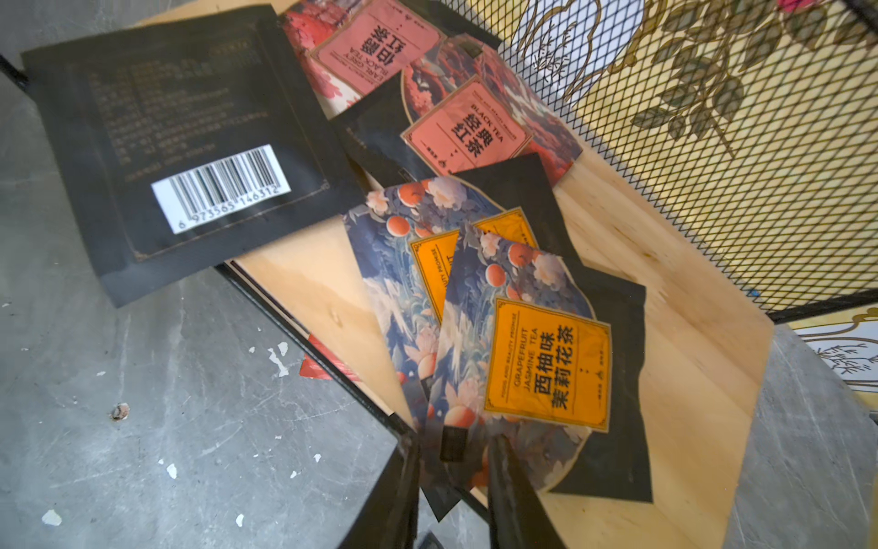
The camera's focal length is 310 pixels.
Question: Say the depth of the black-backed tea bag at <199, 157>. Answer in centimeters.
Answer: 10 cm.

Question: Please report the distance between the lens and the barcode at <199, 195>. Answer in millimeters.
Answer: 97 mm.

